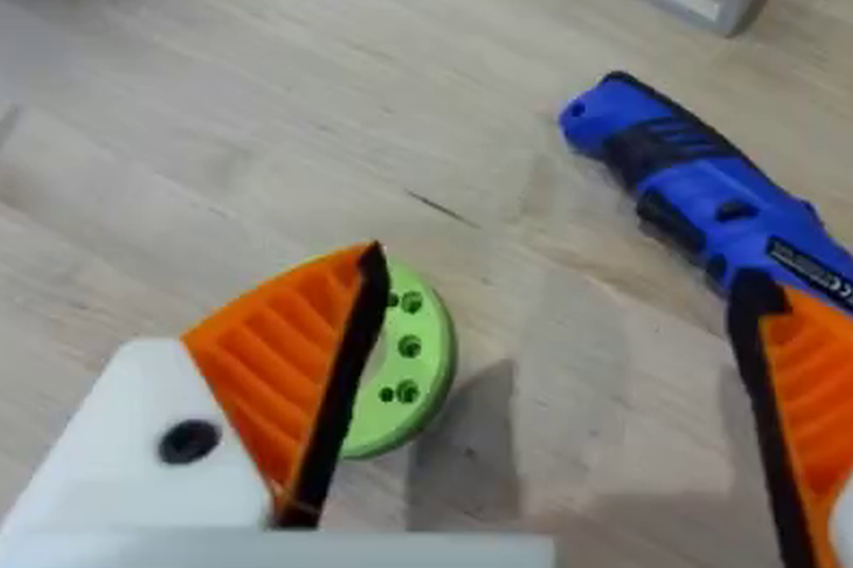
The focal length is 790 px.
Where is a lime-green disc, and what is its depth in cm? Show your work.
Position in the image: (411, 366)
Edge pixels: (388, 450), (428, 289)
Apparent size = √((428 - 388)² + (450 - 289)²) = 166 px
Real size ≈ 6.8 cm
Depth = focal length · real size / apparent size = 790 · 6.8 / 166 = 32.4 cm
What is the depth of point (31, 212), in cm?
37.6
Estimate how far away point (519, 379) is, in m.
0.348
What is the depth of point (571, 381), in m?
0.347
